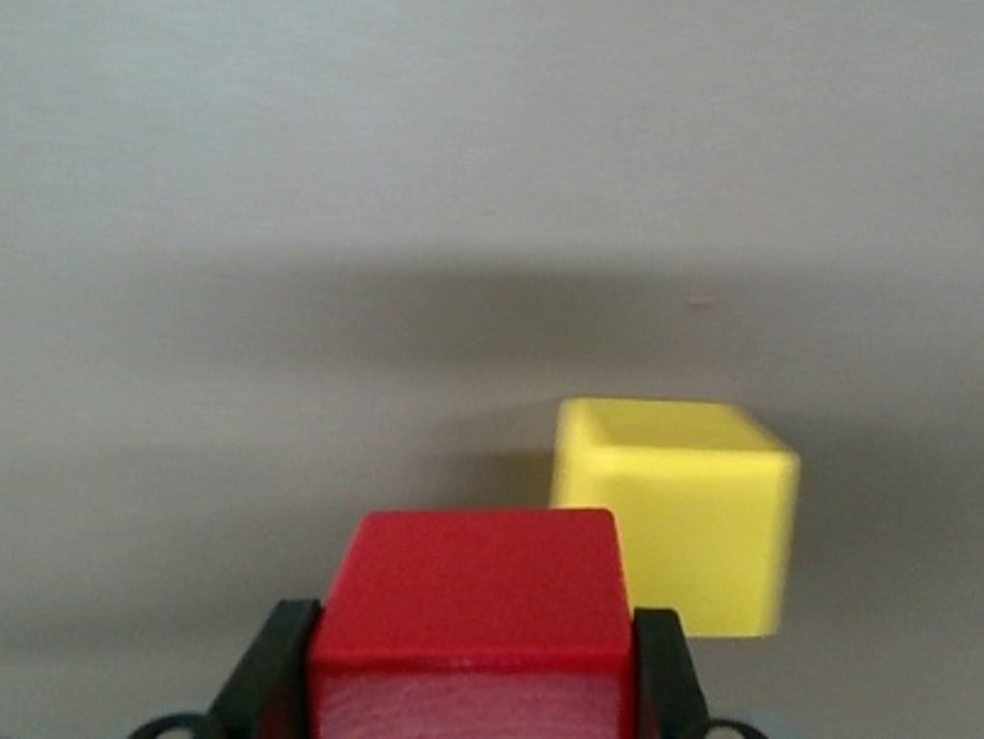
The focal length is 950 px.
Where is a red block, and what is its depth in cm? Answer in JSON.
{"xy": [468, 654], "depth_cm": 13.6}
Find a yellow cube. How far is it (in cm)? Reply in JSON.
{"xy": [698, 483], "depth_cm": 22.1}
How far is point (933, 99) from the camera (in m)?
0.267
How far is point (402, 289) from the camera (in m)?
0.260
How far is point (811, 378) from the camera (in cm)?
27.8
